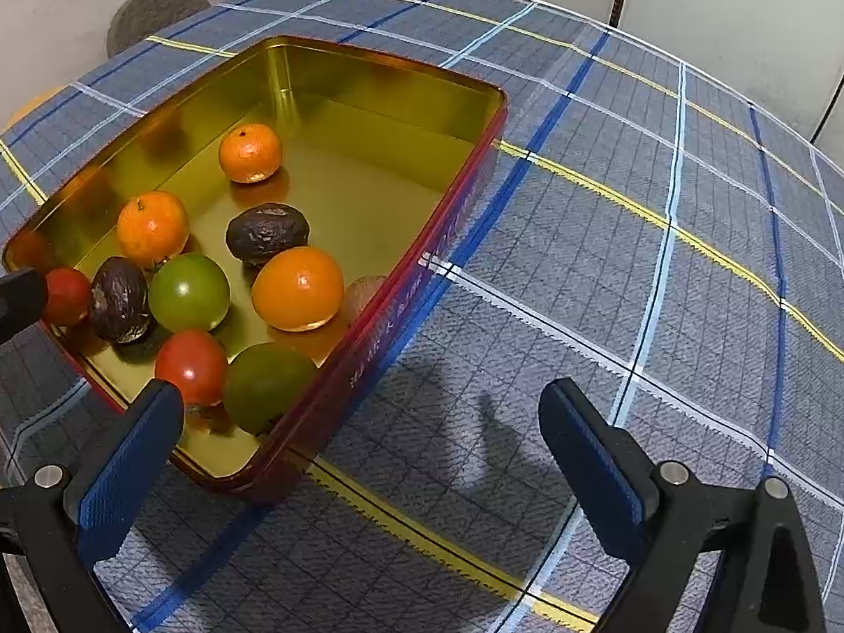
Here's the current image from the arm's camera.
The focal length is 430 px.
[request] For my lab report, what is the width of the round orange seen at (296, 289)? Measure in cm. Leave out the unit.
[reply] 3.8
[request] How far is it from the green fruit seen at (265, 381) over to the dark brown fruit seen at (265, 229)? Measure in cm. Leave out the unit.
[reply] 7.4
[request] Give me the depth of the dark brown fruit seen at (265, 229). Measure in cm. Leave out the unit.
[reply] 18.9
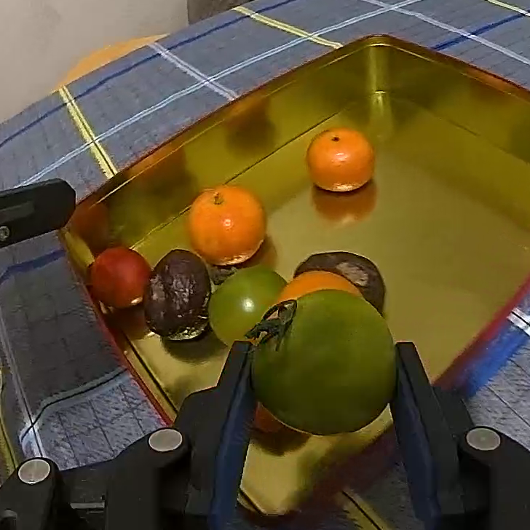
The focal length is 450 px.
[request] For my lab report, what is the width of the green fruit seen at (322, 361)? Measure in cm. Leave out the unit.
[reply] 3.4
[request] How far is it from the green fruit seen at (322, 361) over to the round orange seen at (225, 220)? Measure in cm. Leave out the unit.
[reply] 12.3
[request] Give me the depth of the dark brown fruit seen at (177, 295). Measure in cm. Leave out the unit.
[reply] 18.5
